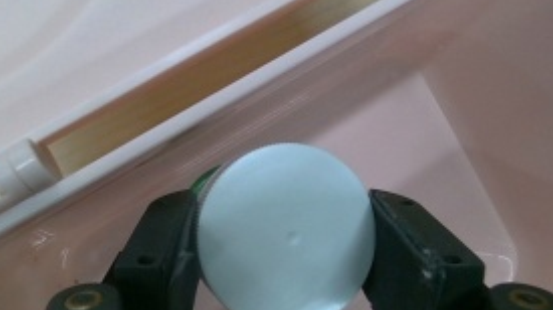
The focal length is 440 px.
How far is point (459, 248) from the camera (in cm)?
7.7
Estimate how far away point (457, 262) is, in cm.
7.4
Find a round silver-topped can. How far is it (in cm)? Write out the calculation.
Location: (286, 236)
Endpoints: (198, 237), (375, 237)
Apparent span = 375 − 198 = 177 px
True span ≈ 3.8 cm
Depth = focal length × true span / apparent span = 440 × 3.8 / 177 = 9.4 cm
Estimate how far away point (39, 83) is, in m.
0.094
